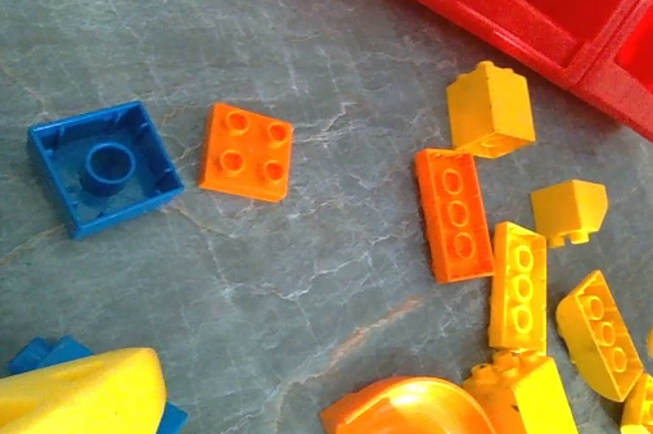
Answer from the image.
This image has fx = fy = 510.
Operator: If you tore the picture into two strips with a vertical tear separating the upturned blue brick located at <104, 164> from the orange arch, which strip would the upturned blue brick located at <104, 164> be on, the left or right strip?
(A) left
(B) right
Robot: A
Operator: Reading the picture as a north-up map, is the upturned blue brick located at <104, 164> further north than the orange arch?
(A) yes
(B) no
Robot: A
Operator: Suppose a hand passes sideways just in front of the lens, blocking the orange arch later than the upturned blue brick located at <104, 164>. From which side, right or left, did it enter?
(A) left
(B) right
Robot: A
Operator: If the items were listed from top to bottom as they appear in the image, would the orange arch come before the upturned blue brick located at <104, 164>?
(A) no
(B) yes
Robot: A
